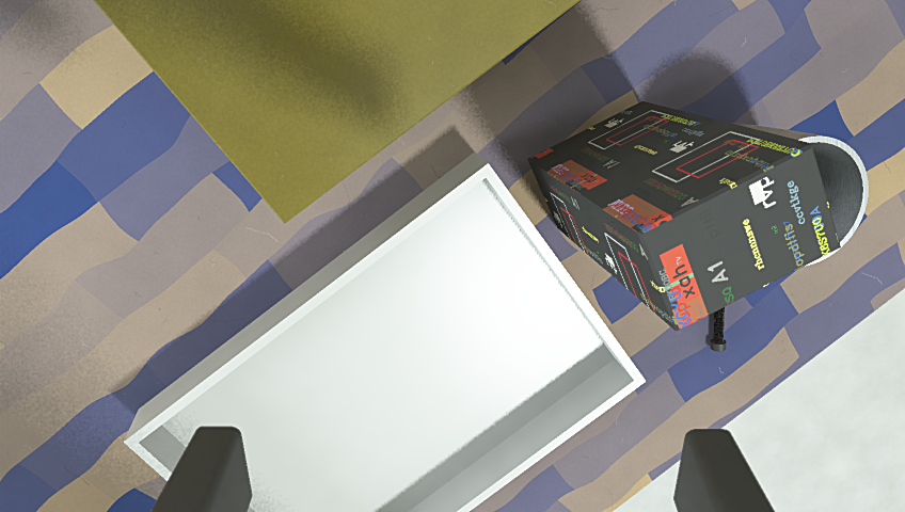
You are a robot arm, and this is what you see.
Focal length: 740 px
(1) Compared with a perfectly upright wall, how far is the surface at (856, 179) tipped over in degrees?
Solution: 2
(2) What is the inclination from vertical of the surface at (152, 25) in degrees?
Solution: 90
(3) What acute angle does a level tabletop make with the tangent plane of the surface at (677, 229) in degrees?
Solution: 0
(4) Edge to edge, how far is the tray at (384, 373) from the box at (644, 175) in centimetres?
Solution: 0.8
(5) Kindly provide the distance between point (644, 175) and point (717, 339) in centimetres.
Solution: 12.3
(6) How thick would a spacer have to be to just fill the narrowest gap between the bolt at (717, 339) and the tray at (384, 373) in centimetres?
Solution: 3.6
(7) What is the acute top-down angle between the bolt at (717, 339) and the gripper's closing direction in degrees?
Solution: 85
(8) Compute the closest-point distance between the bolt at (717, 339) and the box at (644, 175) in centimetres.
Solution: 5.4
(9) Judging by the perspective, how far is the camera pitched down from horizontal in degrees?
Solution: 70
